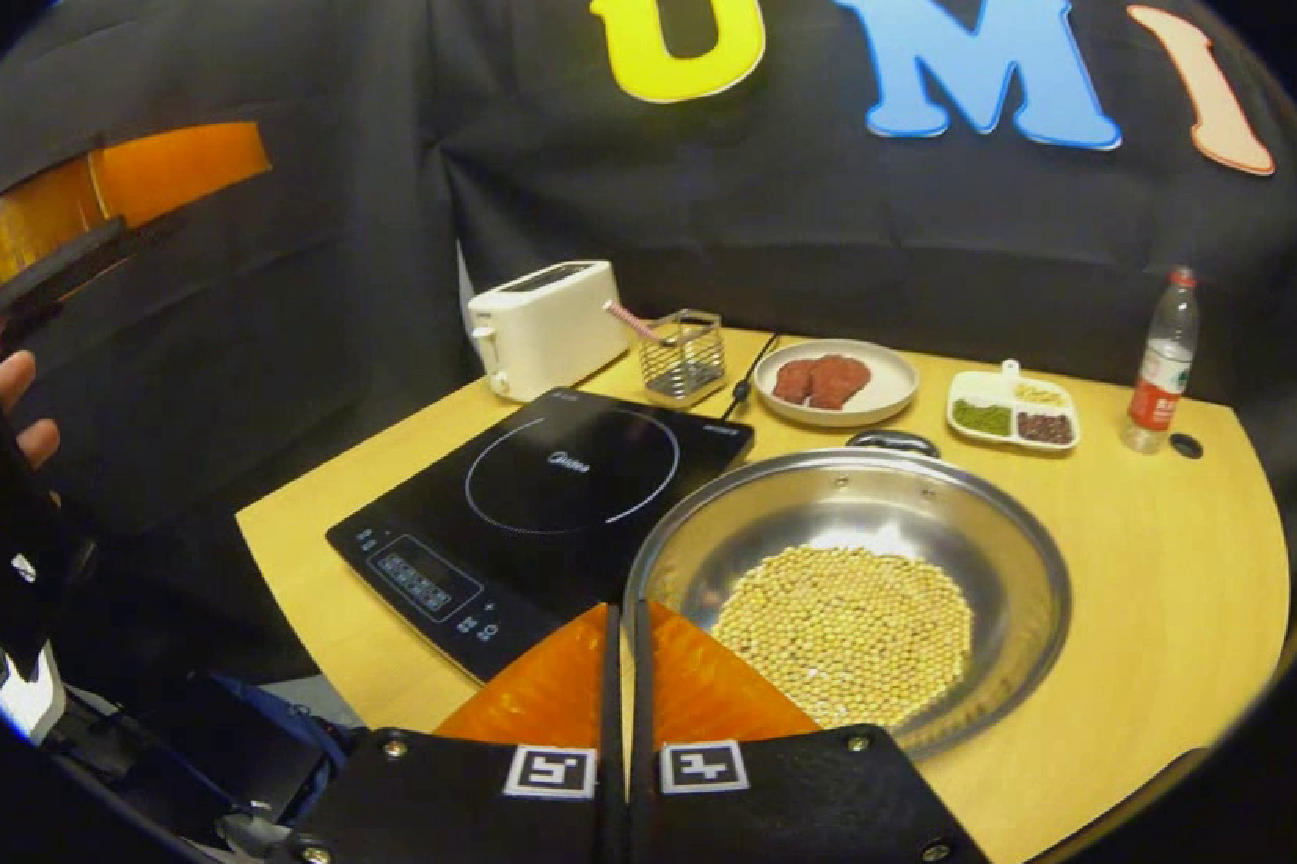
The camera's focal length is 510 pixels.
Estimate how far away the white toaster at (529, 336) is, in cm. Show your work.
Real size ≈ 18.9 cm
Edge pixels: (479, 356), (604, 308)
Apparent size = √((604 - 479)² + (356 - 308)²) = 134 px
Distance = focal length · real size / apparent size = 510 · 18.9 / 134 = 71.9 cm
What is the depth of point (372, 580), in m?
0.338
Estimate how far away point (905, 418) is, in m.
0.510
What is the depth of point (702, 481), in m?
0.404
